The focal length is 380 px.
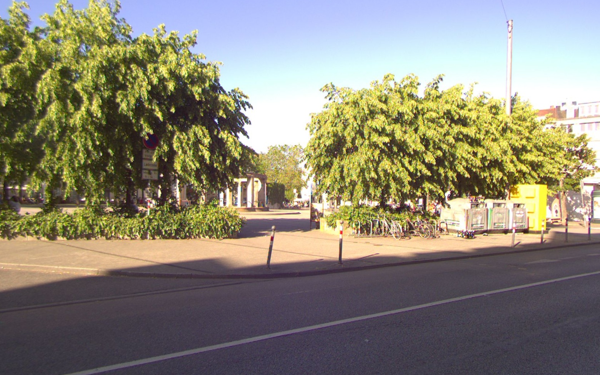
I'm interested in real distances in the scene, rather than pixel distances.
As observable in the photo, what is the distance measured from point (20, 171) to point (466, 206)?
17572 mm

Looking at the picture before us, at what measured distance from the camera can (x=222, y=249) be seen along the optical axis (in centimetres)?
1093

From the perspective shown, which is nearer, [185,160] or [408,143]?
[185,160]

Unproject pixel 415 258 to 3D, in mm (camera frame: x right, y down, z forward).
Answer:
(3185, 1888, 10563)

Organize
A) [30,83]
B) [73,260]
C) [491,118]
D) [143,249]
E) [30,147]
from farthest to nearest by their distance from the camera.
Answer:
1. [491,118]
2. [30,147]
3. [30,83]
4. [143,249]
5. [73,260]

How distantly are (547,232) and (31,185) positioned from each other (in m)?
21.5

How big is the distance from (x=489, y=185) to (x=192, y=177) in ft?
50.7

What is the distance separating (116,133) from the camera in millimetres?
12354

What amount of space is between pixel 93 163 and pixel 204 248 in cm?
492

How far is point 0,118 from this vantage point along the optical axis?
37.7 feet

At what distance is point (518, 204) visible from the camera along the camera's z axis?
1935cm

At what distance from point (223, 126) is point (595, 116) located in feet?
253

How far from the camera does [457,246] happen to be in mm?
12801

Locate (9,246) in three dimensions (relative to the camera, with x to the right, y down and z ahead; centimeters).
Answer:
(-806, 156, 1023)

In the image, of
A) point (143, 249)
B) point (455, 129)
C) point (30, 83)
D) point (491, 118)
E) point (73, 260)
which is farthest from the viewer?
point (491, 118)

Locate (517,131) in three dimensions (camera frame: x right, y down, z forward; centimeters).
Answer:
(1224, -303, 2169)

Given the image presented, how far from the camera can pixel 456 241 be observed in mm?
14330

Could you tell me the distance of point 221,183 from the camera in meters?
14.6

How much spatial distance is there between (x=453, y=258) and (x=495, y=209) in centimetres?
860

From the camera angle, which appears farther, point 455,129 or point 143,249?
point 455,129

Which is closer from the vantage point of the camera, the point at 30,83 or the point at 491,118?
the point at 30,83

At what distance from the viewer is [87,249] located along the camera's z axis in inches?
404

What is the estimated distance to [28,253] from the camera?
9.44 meters
